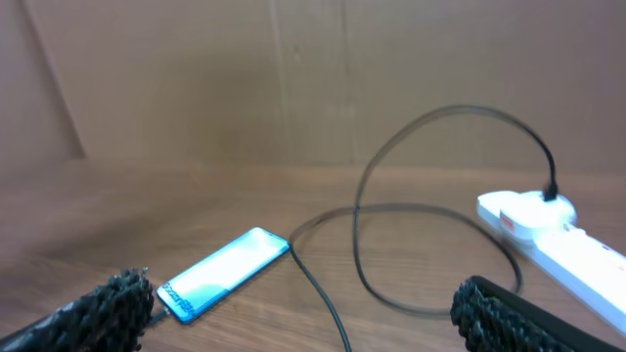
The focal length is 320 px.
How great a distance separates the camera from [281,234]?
0.460m

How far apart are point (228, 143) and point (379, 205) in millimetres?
408

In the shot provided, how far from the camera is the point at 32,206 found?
66.3 centimetres

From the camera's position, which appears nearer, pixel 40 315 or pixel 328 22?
pixel 40 315

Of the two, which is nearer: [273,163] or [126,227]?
[126,227]

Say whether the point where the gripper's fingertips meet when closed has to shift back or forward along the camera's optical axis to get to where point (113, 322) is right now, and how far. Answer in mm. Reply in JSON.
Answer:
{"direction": "back", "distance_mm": 18}

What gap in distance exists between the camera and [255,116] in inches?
27.31

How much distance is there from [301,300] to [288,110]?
421 millimetres

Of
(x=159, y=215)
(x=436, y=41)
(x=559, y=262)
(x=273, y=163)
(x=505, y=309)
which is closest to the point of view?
(x=505, y=309)

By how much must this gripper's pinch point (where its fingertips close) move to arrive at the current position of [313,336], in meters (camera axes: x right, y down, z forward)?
(0.003, 0.118, 0.204)

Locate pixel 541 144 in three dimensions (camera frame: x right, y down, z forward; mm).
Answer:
(383, -50, 521)

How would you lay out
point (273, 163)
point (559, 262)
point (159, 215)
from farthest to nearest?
point (273, 163) → point (159, 215) → point (559, 262)

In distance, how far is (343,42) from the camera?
1.879 ft

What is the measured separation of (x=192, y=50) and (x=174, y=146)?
24.9 centimetres

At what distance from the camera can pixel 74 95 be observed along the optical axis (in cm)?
85.9

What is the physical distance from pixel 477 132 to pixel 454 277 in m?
0.311

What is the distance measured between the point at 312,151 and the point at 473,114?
1.026 feet

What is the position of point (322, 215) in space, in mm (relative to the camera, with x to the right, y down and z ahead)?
(19, 64, 494)

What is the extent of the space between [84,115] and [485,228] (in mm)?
1004

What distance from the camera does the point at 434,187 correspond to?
0.528m

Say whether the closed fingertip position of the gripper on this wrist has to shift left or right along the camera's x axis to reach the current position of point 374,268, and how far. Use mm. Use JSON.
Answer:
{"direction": "right", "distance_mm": 75}

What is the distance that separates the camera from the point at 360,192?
542 mm

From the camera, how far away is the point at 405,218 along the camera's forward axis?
1.502 ft

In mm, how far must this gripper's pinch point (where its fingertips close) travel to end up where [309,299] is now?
265

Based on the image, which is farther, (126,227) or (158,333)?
(126,227)

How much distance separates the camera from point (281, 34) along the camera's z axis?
0.606m

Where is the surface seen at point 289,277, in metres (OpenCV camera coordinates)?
(-0.025, 0.122, 0.376)
